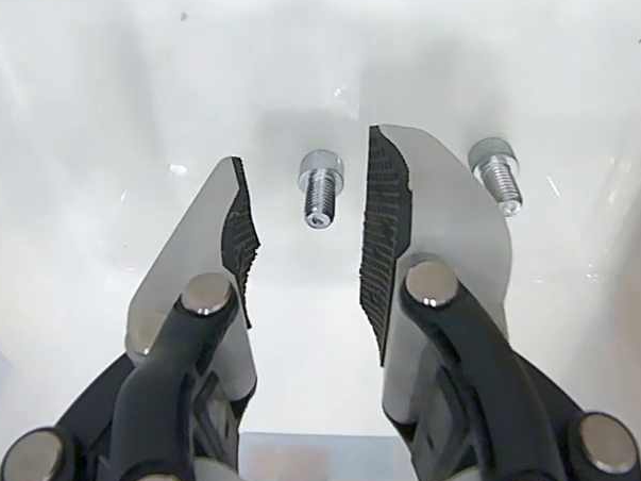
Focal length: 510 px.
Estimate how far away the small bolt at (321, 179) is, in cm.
14.7
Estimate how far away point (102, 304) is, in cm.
18.9
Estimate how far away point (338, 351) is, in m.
0.20
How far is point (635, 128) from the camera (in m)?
0.13
